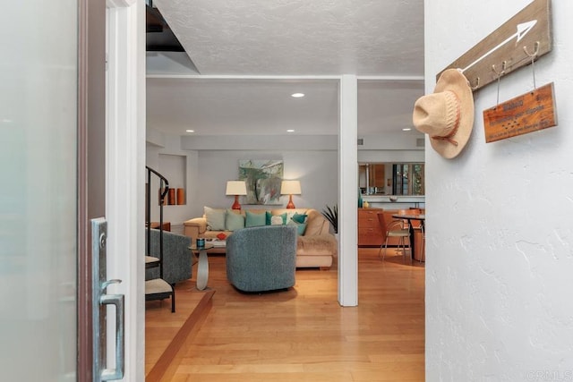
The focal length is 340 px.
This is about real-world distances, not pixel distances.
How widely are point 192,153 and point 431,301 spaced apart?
266 inches

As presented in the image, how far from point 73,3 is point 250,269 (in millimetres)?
3457

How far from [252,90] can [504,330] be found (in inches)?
141

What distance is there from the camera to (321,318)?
3.24m

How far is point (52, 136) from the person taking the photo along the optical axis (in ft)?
2.16

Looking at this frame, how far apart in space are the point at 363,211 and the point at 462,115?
245 inches

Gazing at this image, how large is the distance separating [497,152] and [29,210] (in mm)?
1161

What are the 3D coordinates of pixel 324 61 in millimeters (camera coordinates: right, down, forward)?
(349, -1190, 3072)

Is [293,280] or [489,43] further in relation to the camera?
[293,280]

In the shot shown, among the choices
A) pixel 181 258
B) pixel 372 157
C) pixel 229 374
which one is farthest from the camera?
pixel 372 157

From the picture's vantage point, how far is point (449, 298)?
4.14ft

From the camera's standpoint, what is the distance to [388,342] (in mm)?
2713

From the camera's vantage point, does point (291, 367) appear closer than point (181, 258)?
Yes

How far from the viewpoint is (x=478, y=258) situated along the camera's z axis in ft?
3.56

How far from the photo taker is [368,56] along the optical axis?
9.78ft

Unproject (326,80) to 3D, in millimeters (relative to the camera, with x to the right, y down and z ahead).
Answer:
(419, -1167, 3525)

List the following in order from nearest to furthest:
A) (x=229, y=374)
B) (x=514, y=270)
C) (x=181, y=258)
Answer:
(x=514, y=270), (x=229, y=374), (x=181, y=258)

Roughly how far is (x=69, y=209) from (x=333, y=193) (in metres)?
7.12

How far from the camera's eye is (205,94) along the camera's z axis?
4.14m

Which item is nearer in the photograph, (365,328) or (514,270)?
(514,270)

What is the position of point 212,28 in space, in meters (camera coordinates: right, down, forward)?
(-0.53, -1.18, 2.43)

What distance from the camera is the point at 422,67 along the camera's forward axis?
3238mm

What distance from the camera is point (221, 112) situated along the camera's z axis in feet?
16.8
